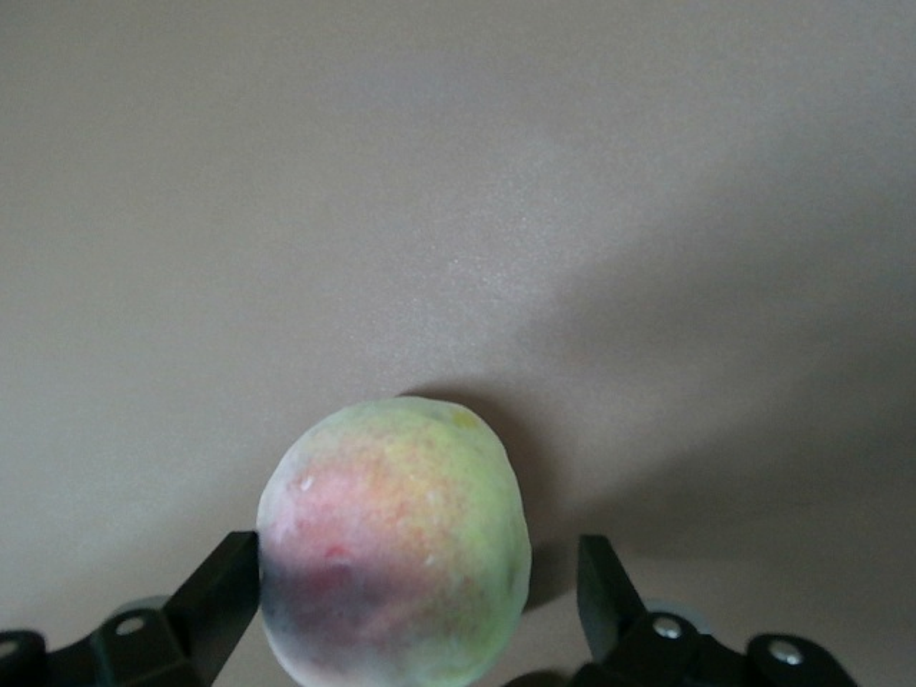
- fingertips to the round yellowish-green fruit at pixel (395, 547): 4 centimetres
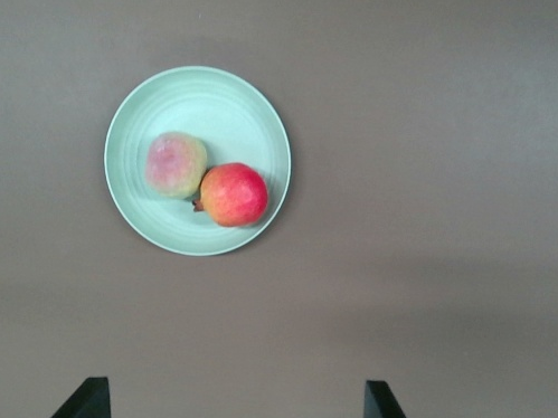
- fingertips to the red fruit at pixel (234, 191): 34 centimetres
